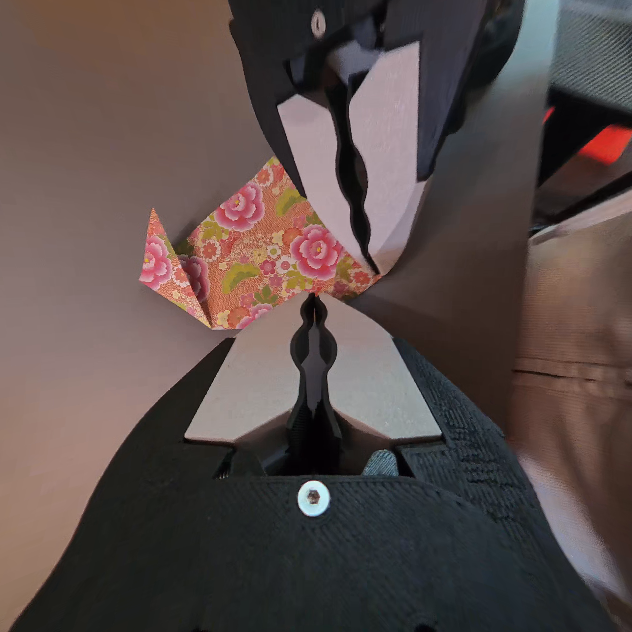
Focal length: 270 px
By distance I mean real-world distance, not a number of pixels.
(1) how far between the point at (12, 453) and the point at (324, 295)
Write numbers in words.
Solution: eighteen centimetres
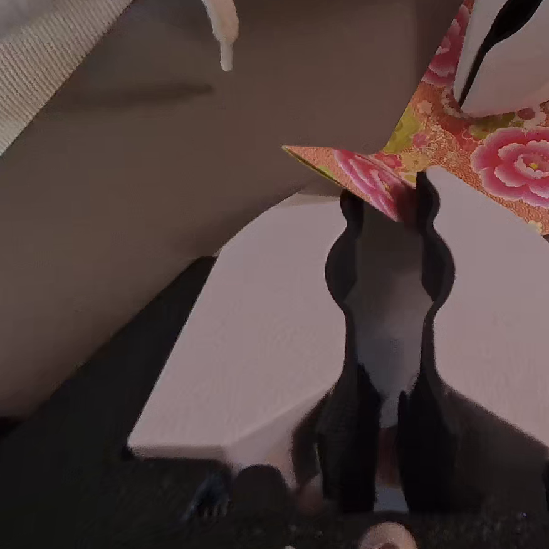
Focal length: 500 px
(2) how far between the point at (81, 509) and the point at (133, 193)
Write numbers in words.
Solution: twelve centimetres
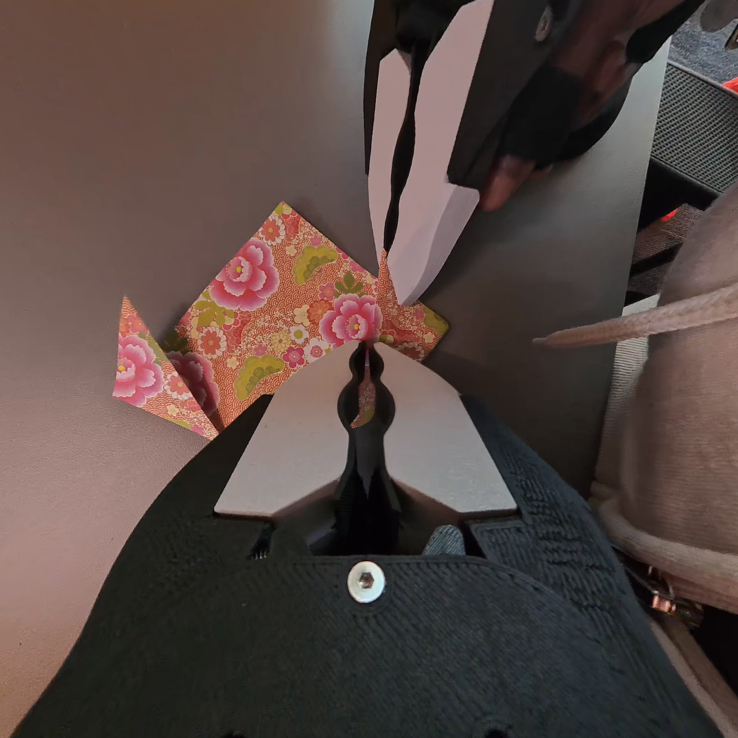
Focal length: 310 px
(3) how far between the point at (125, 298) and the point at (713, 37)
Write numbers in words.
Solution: two hundred ten centimetres
